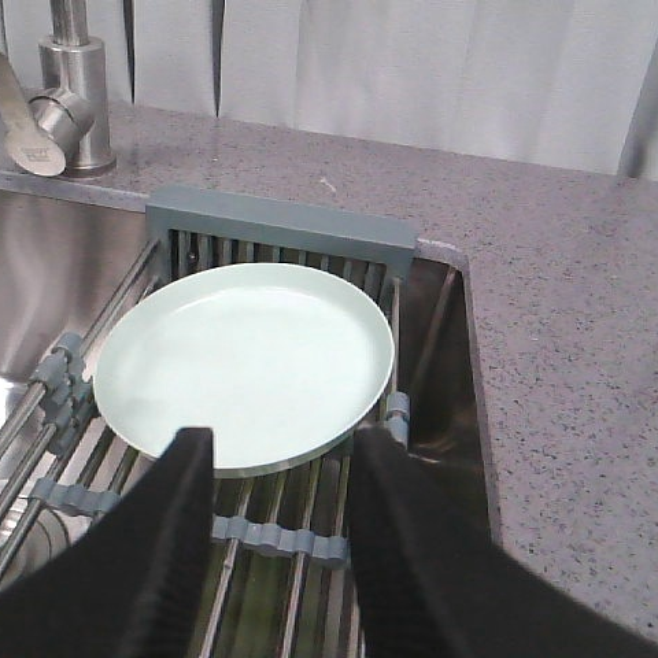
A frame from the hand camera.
side offset from the gripper to the faucet seen at <58, 130> (millimeters; positive means right): -148
fingertips → the drying rack seen at <280, 521> (millimeters): 271
vertical error from the gripper axis to the faucet seen at <58, 130>, wrist view (millimeters; use signs: + is up): 17
